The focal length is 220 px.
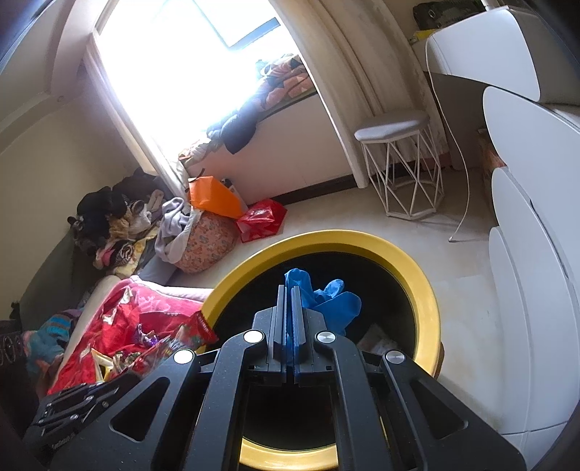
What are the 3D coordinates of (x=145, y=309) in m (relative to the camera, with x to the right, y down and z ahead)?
(-0.321, 0.160, 0.401)

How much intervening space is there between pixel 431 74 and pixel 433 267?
84.6 cm

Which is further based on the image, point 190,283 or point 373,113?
point 190,283

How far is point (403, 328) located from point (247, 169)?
4.926ft

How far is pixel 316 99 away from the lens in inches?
40.26

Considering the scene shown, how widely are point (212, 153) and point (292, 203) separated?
71.3cm

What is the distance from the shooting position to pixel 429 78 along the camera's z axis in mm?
664

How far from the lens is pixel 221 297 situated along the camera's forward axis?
0.877 feet

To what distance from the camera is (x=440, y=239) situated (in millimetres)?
724

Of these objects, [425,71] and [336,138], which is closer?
[425,71]

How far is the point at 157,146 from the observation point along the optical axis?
59.25 inches

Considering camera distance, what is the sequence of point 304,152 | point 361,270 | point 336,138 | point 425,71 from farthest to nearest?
point 304,152
point 336,138
point 425,71
point 361,270

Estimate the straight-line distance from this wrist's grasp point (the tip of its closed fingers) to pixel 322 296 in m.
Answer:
0.022

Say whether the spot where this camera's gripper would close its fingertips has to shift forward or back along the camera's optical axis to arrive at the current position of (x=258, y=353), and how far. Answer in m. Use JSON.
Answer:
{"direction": "back", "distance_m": 0.055}

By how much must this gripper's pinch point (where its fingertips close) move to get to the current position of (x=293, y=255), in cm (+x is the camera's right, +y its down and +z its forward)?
(0.4, -1.4, 15.3)

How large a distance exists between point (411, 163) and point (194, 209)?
136.9cm

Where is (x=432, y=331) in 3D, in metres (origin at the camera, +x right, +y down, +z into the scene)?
(0.102, 0.067, 0.123)

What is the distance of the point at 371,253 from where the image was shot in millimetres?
219

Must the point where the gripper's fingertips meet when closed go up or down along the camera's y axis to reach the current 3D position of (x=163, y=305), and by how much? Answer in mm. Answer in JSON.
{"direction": "down", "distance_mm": 99}

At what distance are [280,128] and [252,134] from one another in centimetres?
18.2

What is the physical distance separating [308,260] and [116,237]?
1.772m

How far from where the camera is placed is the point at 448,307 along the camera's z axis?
533 mm

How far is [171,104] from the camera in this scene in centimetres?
173.4

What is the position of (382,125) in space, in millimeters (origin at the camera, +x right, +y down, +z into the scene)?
(364, -442, 738)

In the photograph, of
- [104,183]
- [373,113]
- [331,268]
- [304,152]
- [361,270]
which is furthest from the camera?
[104,183]

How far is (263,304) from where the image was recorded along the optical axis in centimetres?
28.9
